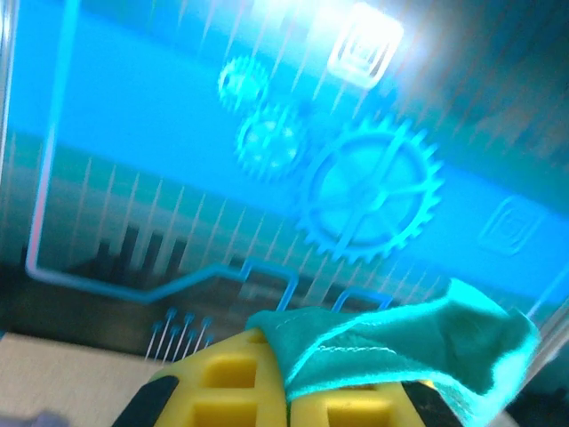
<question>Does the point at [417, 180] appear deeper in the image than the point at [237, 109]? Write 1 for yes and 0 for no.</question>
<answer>1</answer>
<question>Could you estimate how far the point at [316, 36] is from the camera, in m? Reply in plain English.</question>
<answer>The depth is 0.516 m.</answer>
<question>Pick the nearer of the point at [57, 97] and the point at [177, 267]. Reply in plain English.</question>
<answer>That's the point at [57, 97].</answer>
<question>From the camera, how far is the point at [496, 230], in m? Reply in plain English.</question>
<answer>Close to 0.713 m.</answer>
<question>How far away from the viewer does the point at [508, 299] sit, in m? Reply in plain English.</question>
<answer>Roughly 0.797 m.</answer>
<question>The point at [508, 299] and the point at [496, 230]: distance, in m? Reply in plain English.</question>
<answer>Approximately 0.201 m.</answer>
